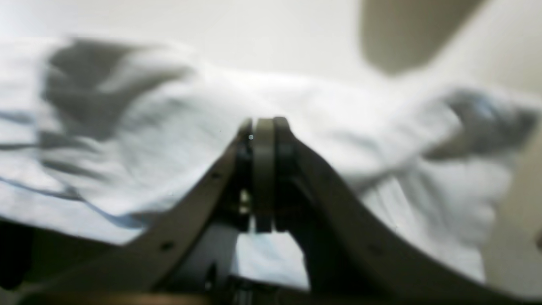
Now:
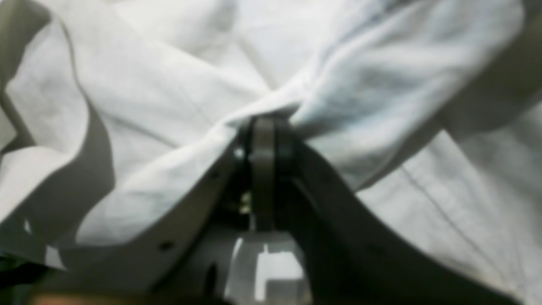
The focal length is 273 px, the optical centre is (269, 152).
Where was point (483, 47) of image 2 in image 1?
[419, 142]
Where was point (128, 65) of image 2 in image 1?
[233, 104]
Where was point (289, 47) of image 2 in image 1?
[333, 119]
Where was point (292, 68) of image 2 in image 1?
[332, 130]
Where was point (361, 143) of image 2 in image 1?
[362, 175]
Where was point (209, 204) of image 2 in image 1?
on the gripper
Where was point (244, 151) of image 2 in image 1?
on the gripper
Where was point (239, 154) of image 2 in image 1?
on the gripper
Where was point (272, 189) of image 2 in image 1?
on the gripper
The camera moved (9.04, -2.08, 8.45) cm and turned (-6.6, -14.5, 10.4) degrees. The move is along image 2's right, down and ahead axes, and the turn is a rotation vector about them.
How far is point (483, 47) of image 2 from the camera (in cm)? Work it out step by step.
Match in image 1: (419, 142)
Lens distortion: small
With the camera's turn undone = (419, 142) rotated by (6.6, 14.5, -10.4) degrees = (521, 64)
Disparity in x = 521 - 483 = 38 px
Pixels from centre = 521 - 269 = 252 px
Depth = (focal length × move right - pixels from centre × move ahead) / disparity = (273 × 9.04 - 252 × 8.45) / 38 = (2467.92 - 2129.4) / 38 = 338.52 / 38 = 8.9 cm
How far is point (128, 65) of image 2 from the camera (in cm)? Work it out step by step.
Match in image 1: (233, 104)
Lens distortion: small
With the camera's turn undone = (233, 104) rotated by (6.6, 14.5, -10.4) degrees = (291, 72)
Disparity in x = 291 - 128 = 163 px
Pixels from centre = 291 - 269 = 22 px
Depth = (focal length × move right - pixels from centre × move ahead) / disparity = (273 × 9.04 - 22 × 8.45) / 163 = (2467.92 - 185.9) / 163 = 2282.02 / 163 = 14.0 cm
